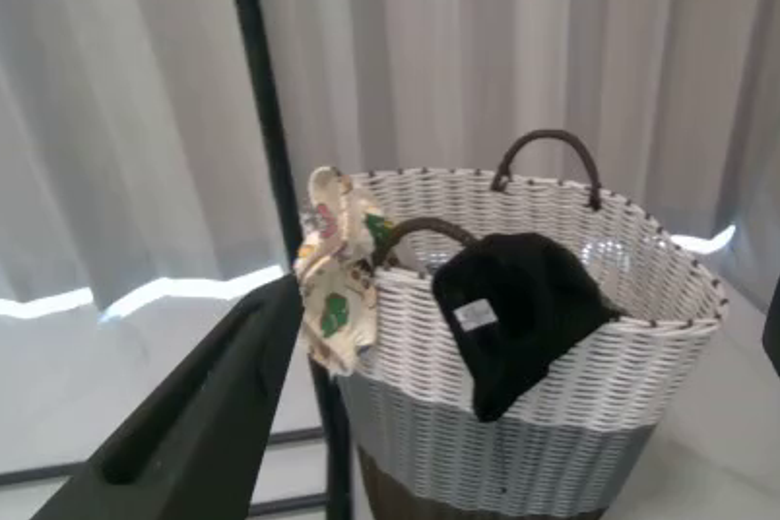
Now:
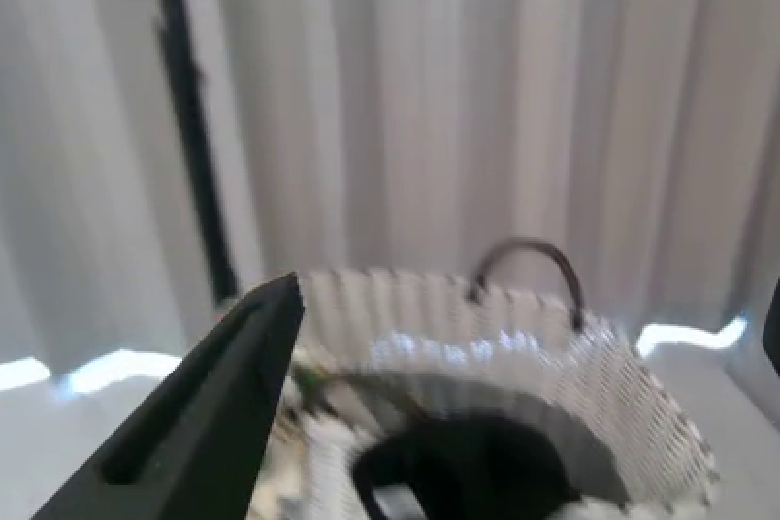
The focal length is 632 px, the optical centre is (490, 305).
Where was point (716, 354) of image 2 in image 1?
[711, 257]
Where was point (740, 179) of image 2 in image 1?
[731, 86]
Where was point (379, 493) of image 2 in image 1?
[457, 311]
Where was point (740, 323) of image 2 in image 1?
[730, 229]
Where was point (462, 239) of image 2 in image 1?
[472, 157]
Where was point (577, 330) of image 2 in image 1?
[595, 207]
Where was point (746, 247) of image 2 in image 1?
[738, 153]
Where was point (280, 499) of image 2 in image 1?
[355, 346]
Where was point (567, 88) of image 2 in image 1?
[566, 2]
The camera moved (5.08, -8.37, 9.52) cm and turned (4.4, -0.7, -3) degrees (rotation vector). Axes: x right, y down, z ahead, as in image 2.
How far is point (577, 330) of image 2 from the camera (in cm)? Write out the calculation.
In image 1: (595, 207)
Lens distortion: small
Corrected for the turn = (595, 207) rotated by (-4.4, 0.7, 3) degrees = (606, 262)
Shift in y = 262 - 330 = -68 px
Pixels from centre = 262 - 305 = -43 px
Depth = (focal length * move down - pixels from centre * move ahead) / shift = (632 * (-8.37) - (-43) * 9.52) / (-68) = (-5289.84 - (-409.36)) / (-68) = -4880.48 / (-68) = 71.8 cm
